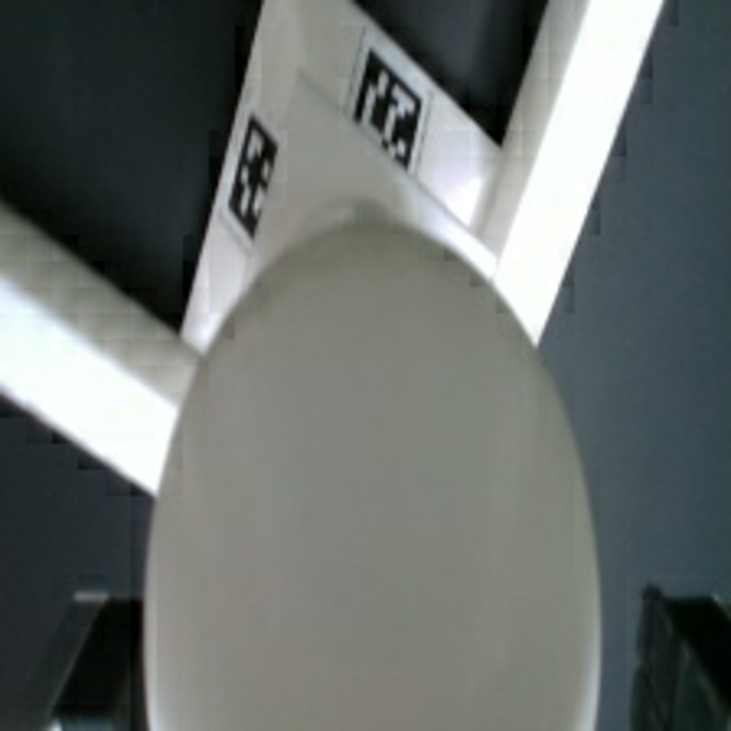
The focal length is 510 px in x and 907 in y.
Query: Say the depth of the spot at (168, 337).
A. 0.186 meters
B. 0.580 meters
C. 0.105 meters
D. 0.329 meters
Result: A.
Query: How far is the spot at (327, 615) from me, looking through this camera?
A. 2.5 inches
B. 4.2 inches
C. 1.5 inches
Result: A.
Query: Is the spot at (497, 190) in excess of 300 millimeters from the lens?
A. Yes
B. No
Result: B.
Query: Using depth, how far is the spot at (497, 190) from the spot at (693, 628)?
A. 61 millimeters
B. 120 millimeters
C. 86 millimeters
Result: B.
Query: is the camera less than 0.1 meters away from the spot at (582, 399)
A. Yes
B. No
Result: B.
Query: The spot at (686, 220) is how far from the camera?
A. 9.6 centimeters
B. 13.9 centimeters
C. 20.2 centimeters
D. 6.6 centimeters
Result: C.
